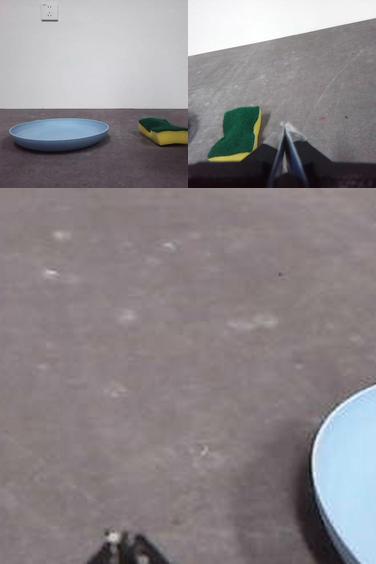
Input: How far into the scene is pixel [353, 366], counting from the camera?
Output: 44.6 centimeters
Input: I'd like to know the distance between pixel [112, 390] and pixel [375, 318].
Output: 19.2 centimeters
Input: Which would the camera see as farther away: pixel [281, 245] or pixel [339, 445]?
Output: pixel [281, 245]
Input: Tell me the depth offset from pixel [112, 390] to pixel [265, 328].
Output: 7.8 centimeters
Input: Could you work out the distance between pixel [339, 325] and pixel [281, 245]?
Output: 13.4 centimeters
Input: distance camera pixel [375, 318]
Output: 50.3 centimeters
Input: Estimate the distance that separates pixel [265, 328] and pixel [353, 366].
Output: 6.0 centimeters
